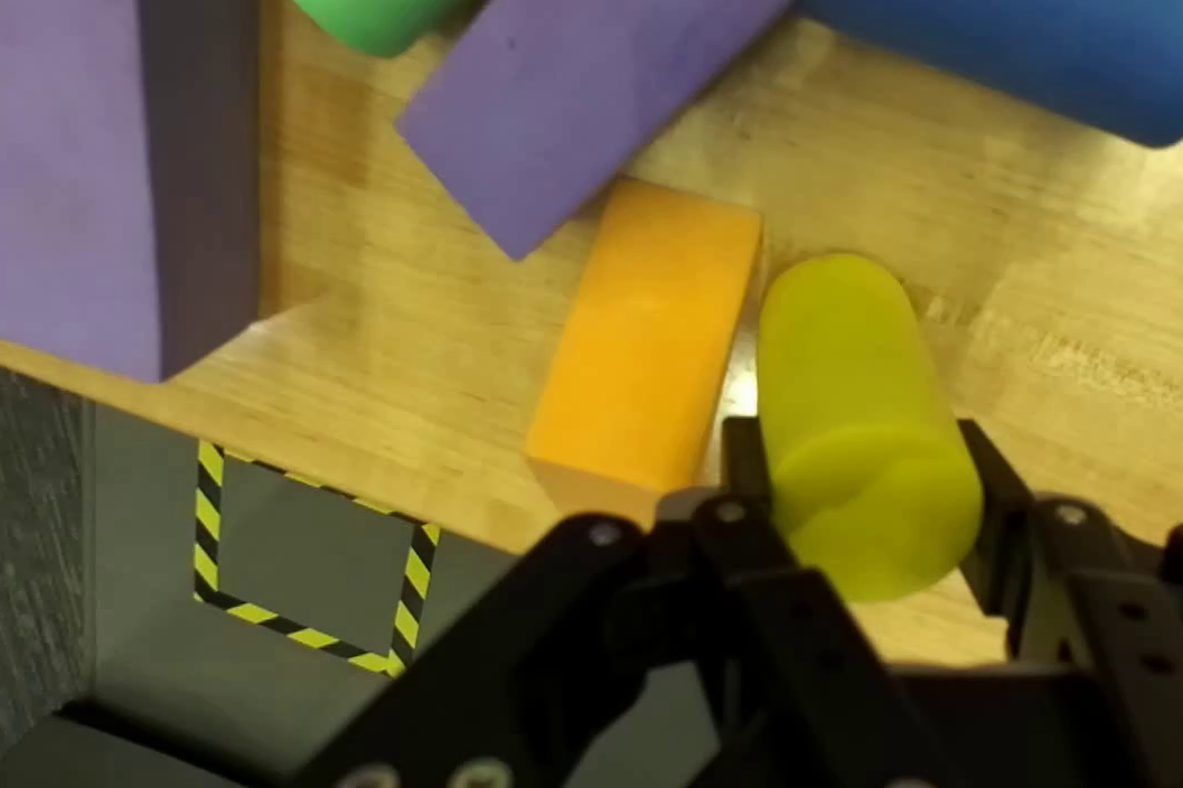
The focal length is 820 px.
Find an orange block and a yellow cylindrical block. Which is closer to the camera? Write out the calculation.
Orange block: at (649, 330), depth ≈ 17.4 cm
Yellow cylindrical block: at (863, 420), depth ≈ 13.5 cm
Depths: 13.5 < 17.4
Closer to the camera: yellow cylindrical block
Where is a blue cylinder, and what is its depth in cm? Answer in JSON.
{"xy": [1063, 43], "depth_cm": 13.8}
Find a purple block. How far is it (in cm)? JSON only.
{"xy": [599, 101], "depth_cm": 16.1}
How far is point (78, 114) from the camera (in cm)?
17.7
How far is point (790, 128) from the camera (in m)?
0.189
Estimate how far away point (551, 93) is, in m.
0.162
